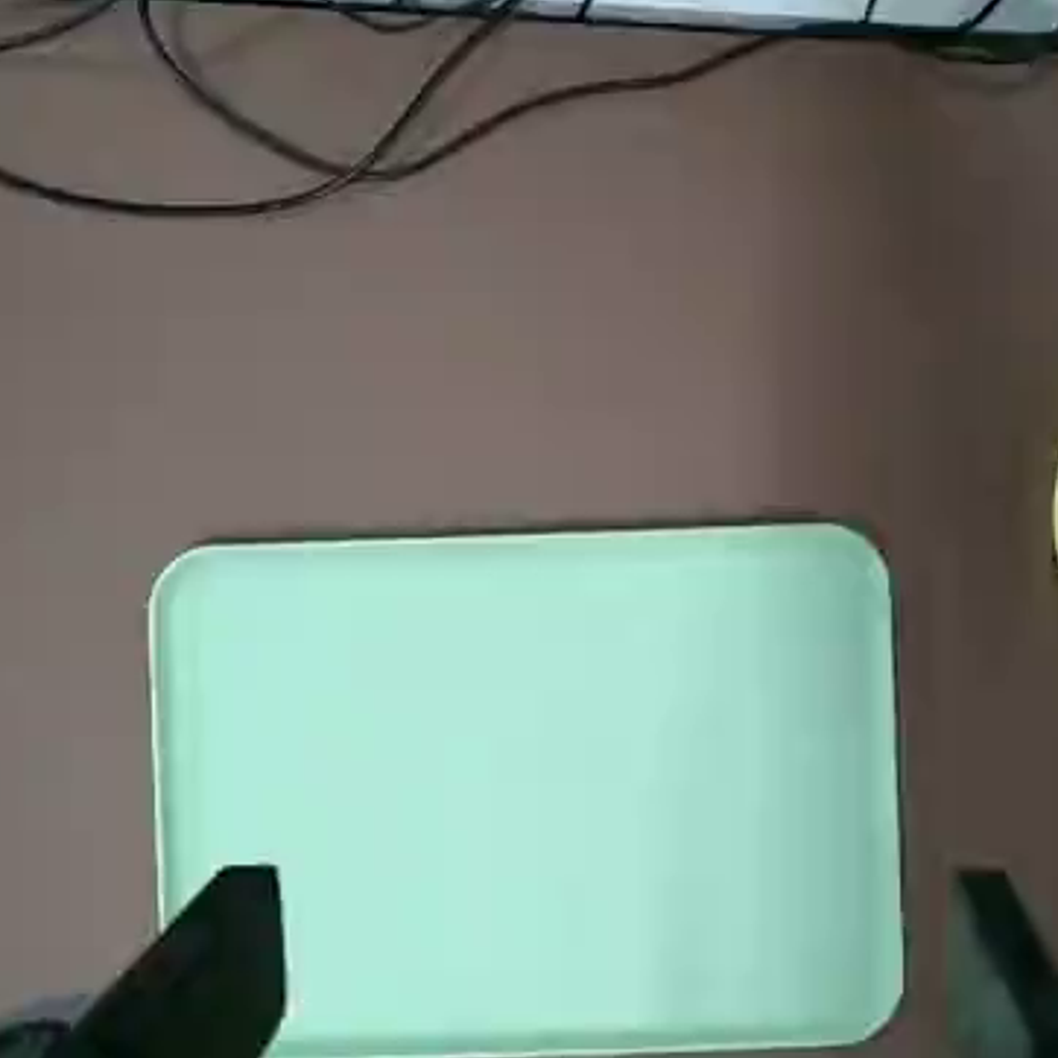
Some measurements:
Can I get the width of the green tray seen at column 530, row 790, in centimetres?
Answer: ~27.3 cm
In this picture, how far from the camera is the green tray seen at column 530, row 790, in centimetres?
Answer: ~59.1 cm
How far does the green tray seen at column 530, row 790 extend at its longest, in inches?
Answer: ~15.3 in
